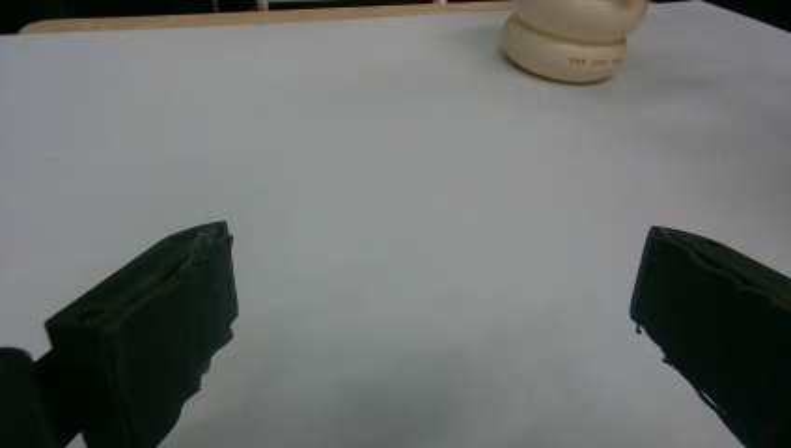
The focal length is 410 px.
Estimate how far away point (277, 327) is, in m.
0.153
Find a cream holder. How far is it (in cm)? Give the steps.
Pixel: (564, 38)
Edges: (502, 41), (625, 41)
Size in pixels = 625 - 502 = 123 px
Real size ≈ 9.4 cm
Depth = focal length · real size / size in pixels = 410 · 9.4 / 123 = 31.3 cm
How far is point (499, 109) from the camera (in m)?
0.289
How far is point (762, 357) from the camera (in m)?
0.063
